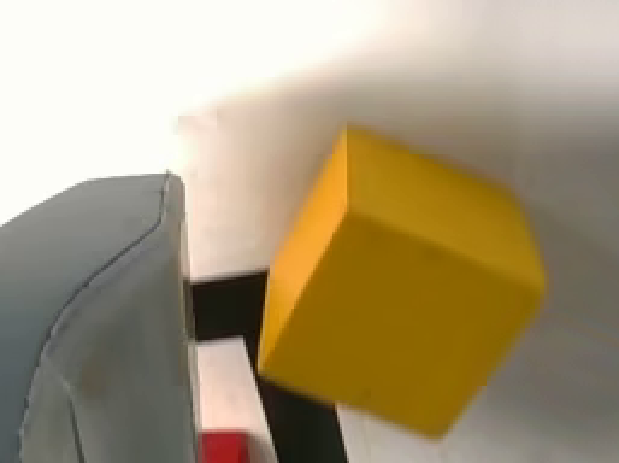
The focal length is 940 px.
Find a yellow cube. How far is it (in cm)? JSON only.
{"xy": [401, 278], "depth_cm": 17.0}
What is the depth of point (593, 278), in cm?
20.8
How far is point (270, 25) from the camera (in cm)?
18.9
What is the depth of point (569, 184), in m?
0.197
